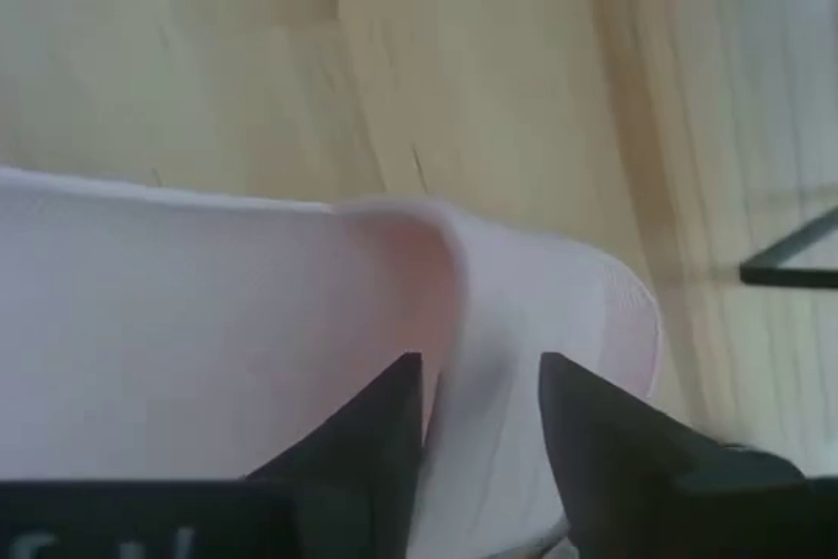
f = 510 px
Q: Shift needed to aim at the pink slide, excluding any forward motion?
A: 7.8 cm to the left; 0.2 cm up
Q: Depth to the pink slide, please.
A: 12.8 cm
